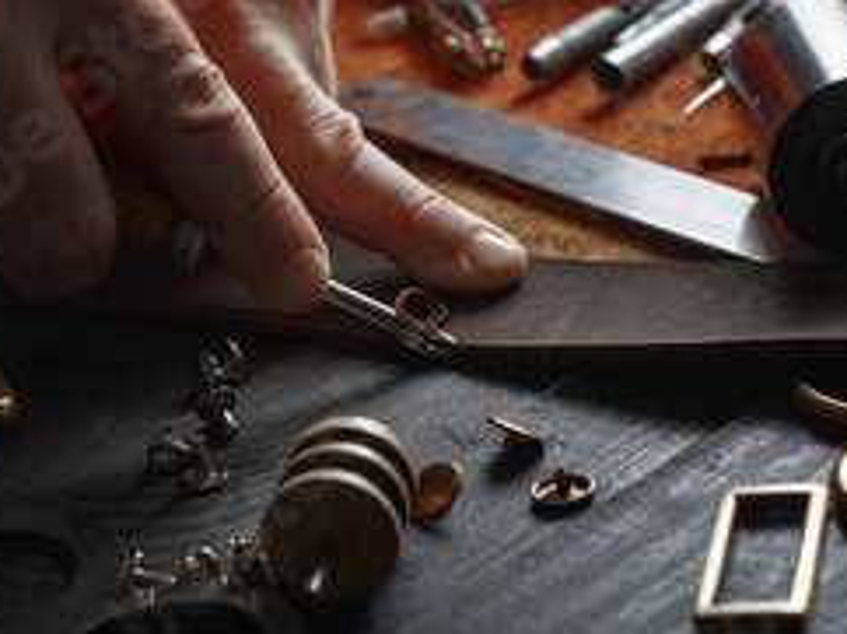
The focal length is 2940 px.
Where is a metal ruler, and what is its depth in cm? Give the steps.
Location: (575, 169)
Edge pixels: (341, 92), (817, 253)
Span in the image = √((817 − 341)² + (253 − 92)²) = 502 px
Actual span ≈ 11.0 cm
Distance = focal length × actual span ÷ span in the image = 2940 × 11.0 ÷ 502 = 64.4 cm
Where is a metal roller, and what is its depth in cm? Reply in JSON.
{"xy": [834, 124], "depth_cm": 57.1}
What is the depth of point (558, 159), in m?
0.651
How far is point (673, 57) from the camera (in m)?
0.717
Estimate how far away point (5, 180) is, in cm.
56.8
